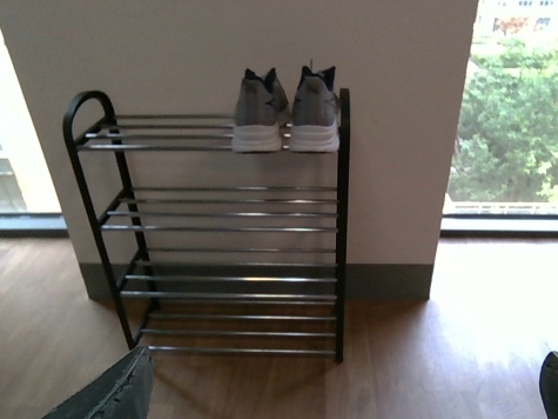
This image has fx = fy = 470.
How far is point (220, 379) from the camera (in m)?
1.007
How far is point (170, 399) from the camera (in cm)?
96.2
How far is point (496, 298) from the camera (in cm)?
125.5
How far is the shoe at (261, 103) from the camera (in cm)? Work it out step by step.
Physical size: about 11.6 cm
Edges: (258, 151), (264, 76)
Size in the image = sqrt((264 - 258)^2 + (151 - 76)^2) = 75 px
Distance = focal length * physical size / size in the image = 470 * 11.6 / 75 = 72.7 cm
